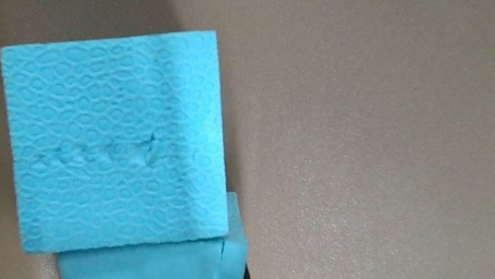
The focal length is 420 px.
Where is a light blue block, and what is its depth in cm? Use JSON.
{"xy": [116, 120], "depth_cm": 12.0}
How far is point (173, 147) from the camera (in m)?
0.12
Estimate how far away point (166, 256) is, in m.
0.13
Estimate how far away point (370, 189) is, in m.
0.18
